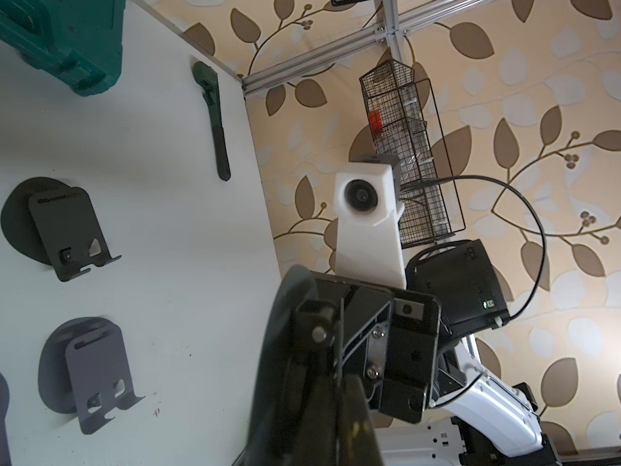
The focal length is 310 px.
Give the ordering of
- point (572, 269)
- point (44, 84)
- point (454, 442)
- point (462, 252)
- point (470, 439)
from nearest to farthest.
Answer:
point (462, 252)
point (44, 84)
point (470, 439)
point (454, 442)
point (572, 269)

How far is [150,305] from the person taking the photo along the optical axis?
437 mm

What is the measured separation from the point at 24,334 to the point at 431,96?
811mm

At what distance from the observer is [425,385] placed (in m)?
0.194

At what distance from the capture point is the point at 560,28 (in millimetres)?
648

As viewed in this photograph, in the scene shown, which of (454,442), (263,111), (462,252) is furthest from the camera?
(263,111)

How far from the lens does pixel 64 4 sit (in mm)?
342

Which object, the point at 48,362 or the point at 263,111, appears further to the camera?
the point at 263,111

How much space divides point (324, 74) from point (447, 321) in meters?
0.752

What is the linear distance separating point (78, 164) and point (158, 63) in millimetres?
254

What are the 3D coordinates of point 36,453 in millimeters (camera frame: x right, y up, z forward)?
(-234, -176, 304)

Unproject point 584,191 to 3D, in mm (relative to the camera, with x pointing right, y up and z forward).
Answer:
(614, 88, 645)

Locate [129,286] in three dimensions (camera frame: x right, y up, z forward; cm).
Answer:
(-22.1, -6.0, 41.4)

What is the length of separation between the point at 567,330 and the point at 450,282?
24.56 inches

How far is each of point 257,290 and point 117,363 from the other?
336 mm

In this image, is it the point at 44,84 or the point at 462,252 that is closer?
the point at 462,252

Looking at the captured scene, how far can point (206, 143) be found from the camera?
0.625m

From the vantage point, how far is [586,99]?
63.7 centimetres

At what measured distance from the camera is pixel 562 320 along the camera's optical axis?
0.671 metres

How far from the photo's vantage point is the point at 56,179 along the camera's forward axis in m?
0.360

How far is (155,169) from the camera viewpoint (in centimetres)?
49.1

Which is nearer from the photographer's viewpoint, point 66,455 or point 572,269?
point 66,455

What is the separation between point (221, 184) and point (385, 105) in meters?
0.430
